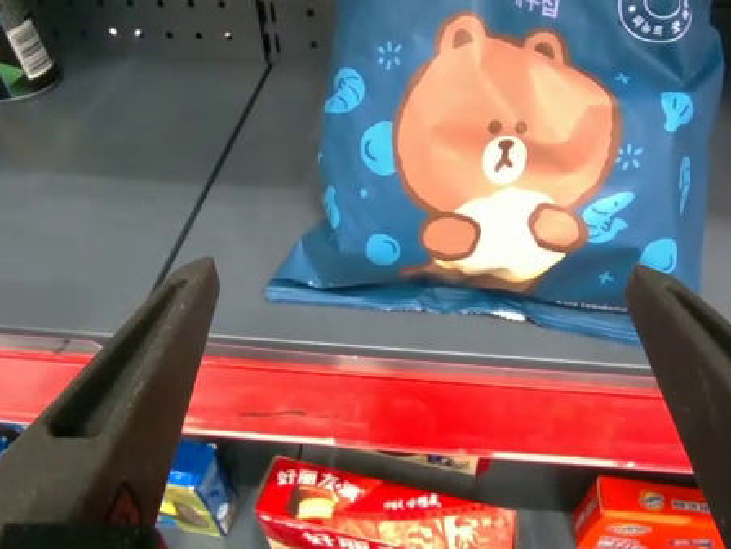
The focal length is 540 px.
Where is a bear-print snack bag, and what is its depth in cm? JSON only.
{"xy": [522, 108], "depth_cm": 17.2}
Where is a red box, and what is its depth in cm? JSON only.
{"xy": [366, 525], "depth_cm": 45.3}
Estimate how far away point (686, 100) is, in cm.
18.2
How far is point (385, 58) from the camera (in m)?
0.175
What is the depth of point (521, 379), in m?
0.209
